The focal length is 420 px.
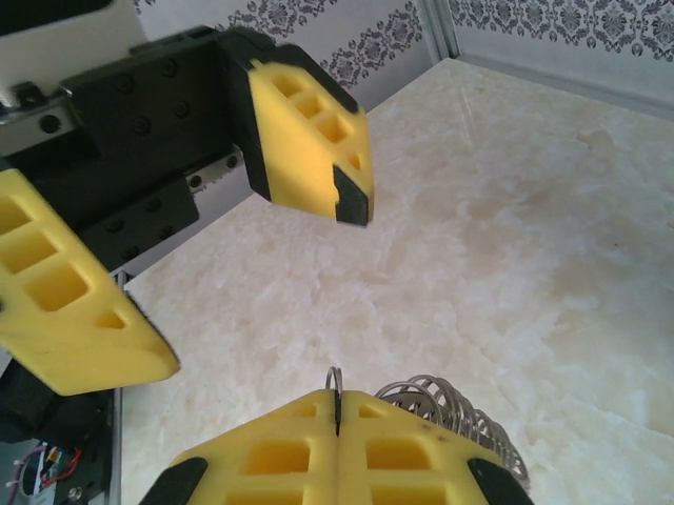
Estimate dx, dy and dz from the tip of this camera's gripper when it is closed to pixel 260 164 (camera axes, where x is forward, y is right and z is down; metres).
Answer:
(0.078, -0.032, -0.073)

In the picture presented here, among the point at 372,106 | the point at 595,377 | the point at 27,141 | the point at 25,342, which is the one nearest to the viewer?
the point at 25,342

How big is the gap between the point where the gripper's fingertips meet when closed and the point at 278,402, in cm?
35.5

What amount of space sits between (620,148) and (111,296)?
505 millimetres

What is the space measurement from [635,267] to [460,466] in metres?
0.372

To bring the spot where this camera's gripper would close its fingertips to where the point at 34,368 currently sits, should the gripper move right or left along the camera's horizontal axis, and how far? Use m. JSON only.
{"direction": "left", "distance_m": 0.071}

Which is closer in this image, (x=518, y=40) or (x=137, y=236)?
(x=137, y=236)

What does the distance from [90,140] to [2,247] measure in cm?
5.7

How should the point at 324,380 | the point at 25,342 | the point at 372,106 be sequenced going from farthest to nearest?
the point at 372,106
the point at 324,380
the point at 25,342

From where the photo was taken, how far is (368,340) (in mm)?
424

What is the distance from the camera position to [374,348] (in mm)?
414

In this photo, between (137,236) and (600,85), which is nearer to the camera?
(137,236)

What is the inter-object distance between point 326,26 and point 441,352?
0.570 m

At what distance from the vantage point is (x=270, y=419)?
0.077m

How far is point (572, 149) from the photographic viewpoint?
463 millimetres

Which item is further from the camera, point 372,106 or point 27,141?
point 372,106

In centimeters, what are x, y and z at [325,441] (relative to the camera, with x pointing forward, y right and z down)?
(6.8, -0.2, 3.1)

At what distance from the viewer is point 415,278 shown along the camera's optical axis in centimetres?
44.8

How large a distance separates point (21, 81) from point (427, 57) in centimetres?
77.4

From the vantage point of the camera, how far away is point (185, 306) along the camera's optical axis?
1.977 feet

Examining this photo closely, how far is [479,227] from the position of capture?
0.453 meters

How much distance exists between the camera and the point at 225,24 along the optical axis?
62.4 centimetres

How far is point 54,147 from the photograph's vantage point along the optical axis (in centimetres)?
13.4

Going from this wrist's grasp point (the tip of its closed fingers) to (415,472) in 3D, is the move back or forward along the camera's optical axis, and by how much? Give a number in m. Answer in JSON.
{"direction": "back", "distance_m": 0.034}

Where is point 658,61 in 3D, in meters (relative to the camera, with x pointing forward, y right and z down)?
(0.445, 0.348, -0.212)

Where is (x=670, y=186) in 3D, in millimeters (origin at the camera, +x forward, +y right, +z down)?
(382, 310, -65)

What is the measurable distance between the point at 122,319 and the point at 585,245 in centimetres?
40.2
